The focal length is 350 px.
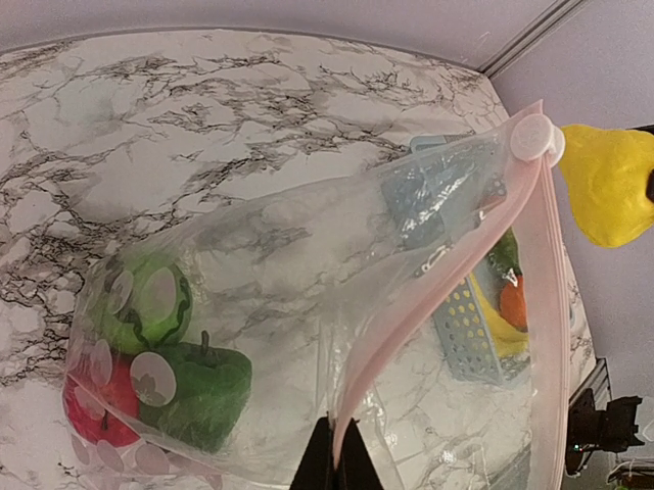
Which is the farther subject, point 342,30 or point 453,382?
point 342,30

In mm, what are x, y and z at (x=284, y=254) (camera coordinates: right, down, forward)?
(-49, 3, 345)

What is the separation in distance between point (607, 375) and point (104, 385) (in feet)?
2.94

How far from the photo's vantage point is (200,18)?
39.1cm

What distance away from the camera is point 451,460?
354 millimetres

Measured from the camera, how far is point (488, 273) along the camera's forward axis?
44.9cm

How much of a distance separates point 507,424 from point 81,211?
22.85 inches

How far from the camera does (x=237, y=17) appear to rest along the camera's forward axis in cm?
41.5

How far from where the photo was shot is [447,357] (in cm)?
39.2

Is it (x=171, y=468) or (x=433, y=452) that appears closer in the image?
(x=171, y=468)

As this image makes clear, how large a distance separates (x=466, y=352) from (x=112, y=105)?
493 mm

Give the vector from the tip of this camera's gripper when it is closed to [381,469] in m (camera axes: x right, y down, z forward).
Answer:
(0.051, 0.181, 0.226)

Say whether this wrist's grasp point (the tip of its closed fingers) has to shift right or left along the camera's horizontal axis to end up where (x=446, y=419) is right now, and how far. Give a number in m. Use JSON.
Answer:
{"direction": "right", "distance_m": 0.135}

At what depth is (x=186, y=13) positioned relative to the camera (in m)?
0.37

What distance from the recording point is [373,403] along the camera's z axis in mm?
342

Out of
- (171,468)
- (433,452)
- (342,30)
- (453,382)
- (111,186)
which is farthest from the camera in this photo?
(342,30)

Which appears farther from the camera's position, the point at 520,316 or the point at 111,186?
the point at 520,316

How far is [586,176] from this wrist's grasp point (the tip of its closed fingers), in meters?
0.17

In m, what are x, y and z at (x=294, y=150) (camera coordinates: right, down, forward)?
(-0.045, -0.117, 0.388)

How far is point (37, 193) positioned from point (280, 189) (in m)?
0.26

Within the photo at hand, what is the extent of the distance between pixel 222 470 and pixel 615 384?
0.80 meters

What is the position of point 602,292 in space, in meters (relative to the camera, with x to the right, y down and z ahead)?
(0.571, 0.087, 0.576)

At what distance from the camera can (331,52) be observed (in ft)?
1.55

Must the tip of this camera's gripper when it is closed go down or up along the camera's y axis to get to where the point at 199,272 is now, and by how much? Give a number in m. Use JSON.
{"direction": "up", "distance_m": 0.034}

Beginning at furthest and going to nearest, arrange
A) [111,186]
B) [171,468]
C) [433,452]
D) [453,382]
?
1. [453,382]
2. [433,452]
3. [111,186]
4. [171,468]

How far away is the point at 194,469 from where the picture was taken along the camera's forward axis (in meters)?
0.25

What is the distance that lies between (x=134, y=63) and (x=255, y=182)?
22.6 cm
